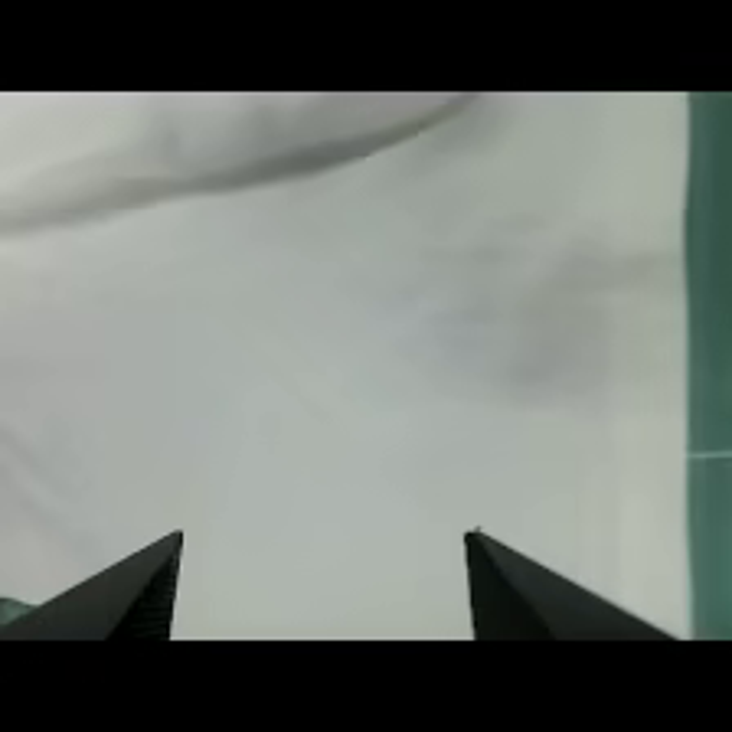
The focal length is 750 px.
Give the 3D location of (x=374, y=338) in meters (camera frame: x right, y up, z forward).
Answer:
(0.019, 0.023, 0.254)

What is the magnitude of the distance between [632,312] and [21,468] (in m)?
0.347

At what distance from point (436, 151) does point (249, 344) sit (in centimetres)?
10.7

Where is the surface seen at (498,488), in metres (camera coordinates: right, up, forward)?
(0.058, -0.026, 0.240)

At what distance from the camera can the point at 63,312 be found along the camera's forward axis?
0.365 meters

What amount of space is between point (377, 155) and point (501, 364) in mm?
76

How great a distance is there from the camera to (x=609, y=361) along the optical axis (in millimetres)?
206

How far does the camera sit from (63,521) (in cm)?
41.6

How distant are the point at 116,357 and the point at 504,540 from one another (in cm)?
19.8

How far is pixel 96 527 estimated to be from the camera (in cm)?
39.6

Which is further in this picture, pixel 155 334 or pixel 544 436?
pixel 155 334

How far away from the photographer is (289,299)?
27.2cm

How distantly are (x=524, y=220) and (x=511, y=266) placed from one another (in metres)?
0.013

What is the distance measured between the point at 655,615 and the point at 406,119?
16.4 centimetres

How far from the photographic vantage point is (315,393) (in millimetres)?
277

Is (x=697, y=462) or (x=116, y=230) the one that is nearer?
(x=697, y=462)

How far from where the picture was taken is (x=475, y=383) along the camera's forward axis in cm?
23.4

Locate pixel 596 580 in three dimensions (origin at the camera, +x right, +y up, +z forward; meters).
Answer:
(0.085, -0.053, 0.228)

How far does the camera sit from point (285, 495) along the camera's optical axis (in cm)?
30.1

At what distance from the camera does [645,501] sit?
212 mm
